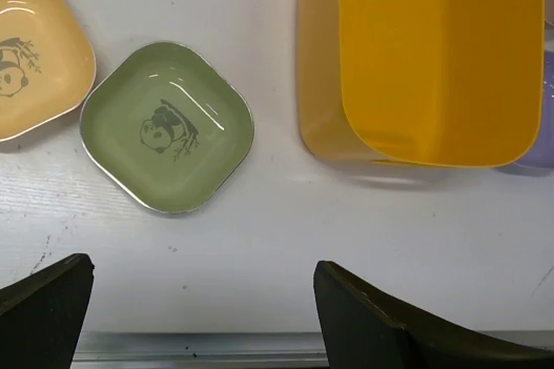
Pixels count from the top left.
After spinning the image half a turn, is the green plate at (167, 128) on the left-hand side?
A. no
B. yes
A
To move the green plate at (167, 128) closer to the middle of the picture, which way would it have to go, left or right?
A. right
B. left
A
